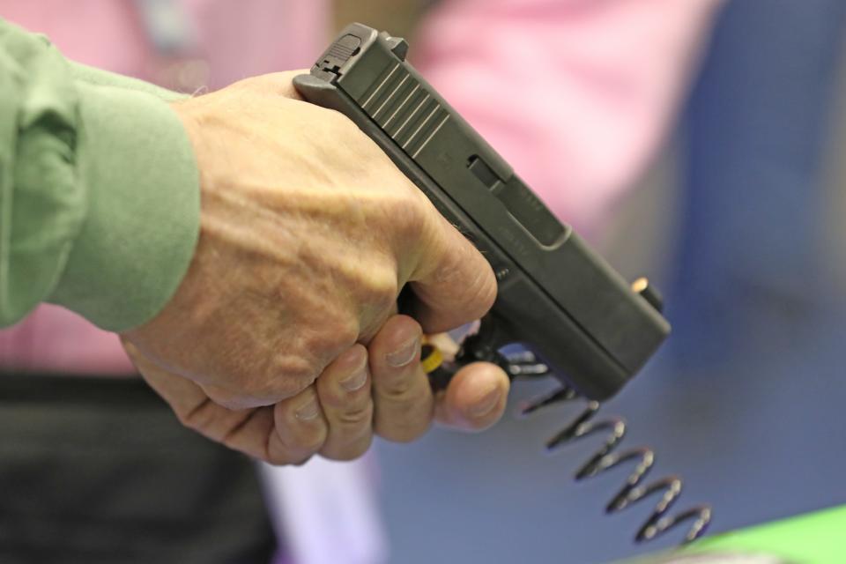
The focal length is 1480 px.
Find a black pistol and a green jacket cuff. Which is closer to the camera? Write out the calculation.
Black pistol: at (495, 222), depth: about 56.6 cm
Green jacket cuff: at (129, 209), depth: about 47.7 cm
Depths: 47.7 < 56.6
Closer to the camera: green jacket cuff
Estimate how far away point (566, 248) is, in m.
0.58
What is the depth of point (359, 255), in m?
0.52
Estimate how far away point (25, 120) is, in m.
0.46
